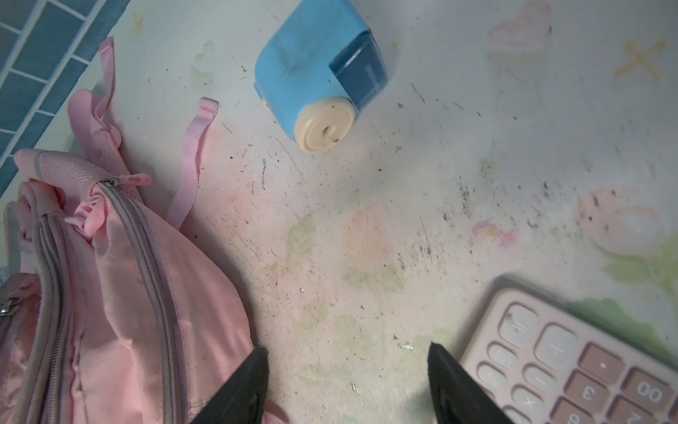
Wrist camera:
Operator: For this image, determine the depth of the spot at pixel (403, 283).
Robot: Somewhere near 19.0 centimeters.
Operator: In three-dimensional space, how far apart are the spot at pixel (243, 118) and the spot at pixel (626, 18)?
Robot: Just about 29.2 centimeters.
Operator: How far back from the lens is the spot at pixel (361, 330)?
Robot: I'd estimate 20.2 centimeters.
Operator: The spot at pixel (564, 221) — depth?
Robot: Maybe 15.4 centimeters.
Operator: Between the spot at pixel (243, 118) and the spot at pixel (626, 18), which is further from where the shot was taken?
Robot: The spot at pixel (243, 118) is the more distant one.
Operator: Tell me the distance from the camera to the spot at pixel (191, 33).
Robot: Roughly 27.1 centimeters.
